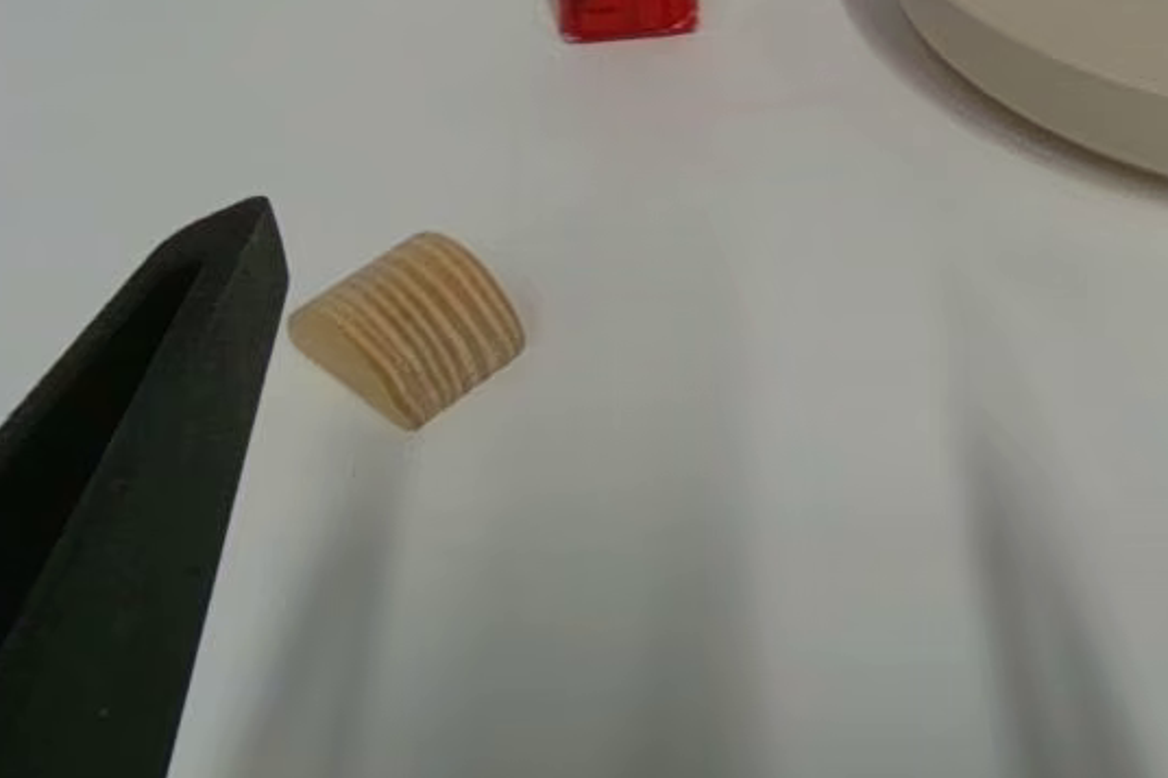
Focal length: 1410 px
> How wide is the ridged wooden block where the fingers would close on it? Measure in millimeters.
Approx. 33 millimetres.
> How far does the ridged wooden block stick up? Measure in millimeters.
Approx. 16 millimetres.
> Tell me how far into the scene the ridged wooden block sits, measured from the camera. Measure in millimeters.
Approx. 257 millimetres.
